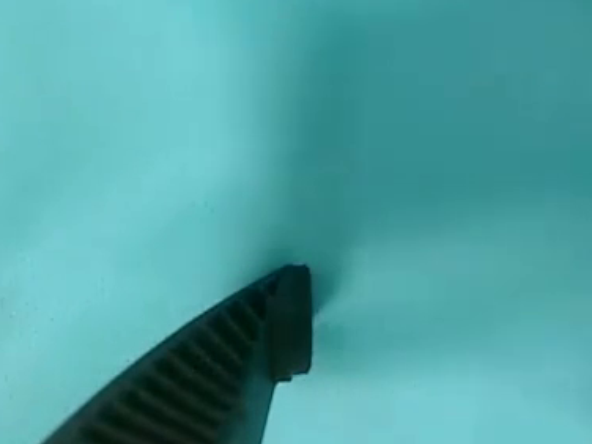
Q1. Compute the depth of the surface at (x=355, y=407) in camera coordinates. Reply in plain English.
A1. Estimated at 5.6 in.

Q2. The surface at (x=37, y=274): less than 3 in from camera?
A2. no

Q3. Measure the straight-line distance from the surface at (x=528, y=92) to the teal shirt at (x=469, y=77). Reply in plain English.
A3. Looks like 0.4 in.

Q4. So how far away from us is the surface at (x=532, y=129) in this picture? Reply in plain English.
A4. Roughly 4.9 in from the viewpoint.

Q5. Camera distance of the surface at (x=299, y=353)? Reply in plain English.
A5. The depth is 4.8 in.

